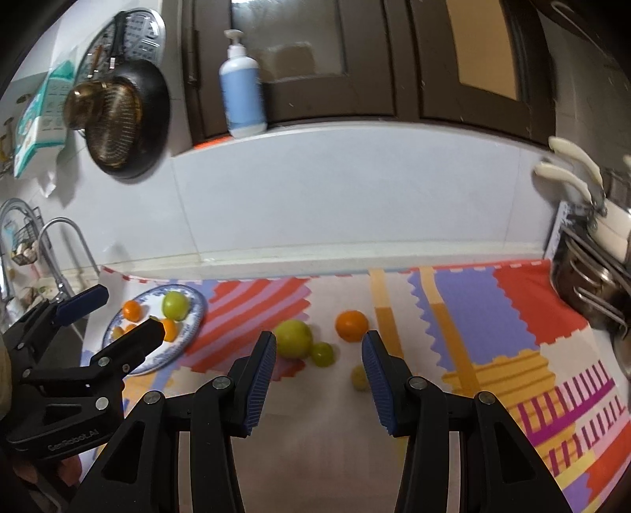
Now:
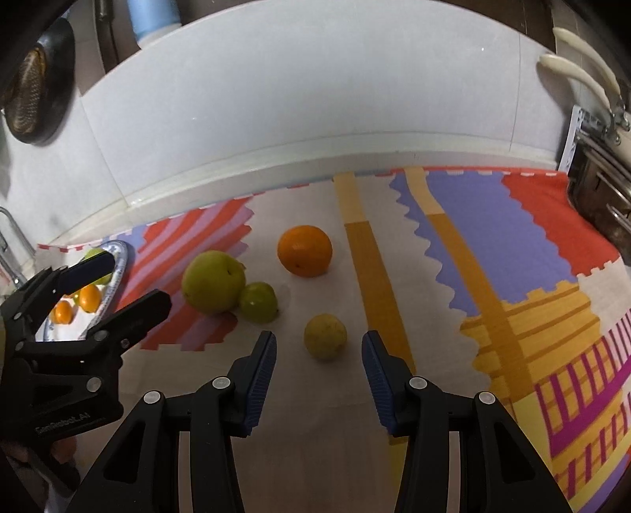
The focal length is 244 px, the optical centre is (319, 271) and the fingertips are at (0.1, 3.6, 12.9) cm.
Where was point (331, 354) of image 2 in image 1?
[365, 386]
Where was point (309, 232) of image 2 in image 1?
[355, 315]
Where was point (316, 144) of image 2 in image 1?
[359, 247]
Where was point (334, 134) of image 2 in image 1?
[373, 240]
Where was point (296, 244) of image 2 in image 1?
[348, 322]
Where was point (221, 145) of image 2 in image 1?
[289, 234]
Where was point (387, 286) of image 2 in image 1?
[399, 351]
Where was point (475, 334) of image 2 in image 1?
[450, 381]
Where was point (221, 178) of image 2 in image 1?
[287, 261]
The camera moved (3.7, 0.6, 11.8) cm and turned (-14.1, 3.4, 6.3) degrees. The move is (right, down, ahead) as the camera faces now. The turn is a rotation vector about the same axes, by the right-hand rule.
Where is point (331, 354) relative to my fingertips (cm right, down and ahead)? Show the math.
In image 1: (365, 386)
Lens distortion: too large to triangulate
Depth: about 13.7 cm
Right of the camera: about 0.8 cm
Down from the camera: about 4.8 cm
From the fingertips = (right, down, depth) - fingertips = (0.8, 4.8, 13.7) - (0.1, 3.6, 12.9) = (0.7, 1.2, 0.8) cm
Between the fingers? maybe
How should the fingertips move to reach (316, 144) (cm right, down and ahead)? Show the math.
In image 1: (359, 247)
Lens distortion: too large to triangulate
Depth: about 25.6 cm
Right of the camera: about -0.3 cm
Down from the camera: about -14.7 cm
From the fingertips = (right, down, depth) - fingertips = (-0.3, -14.7, 25.6) - (0.1, 3.6, 12.9) = (-0.4, -18.3, 12.7) cm
Between the fingers? no
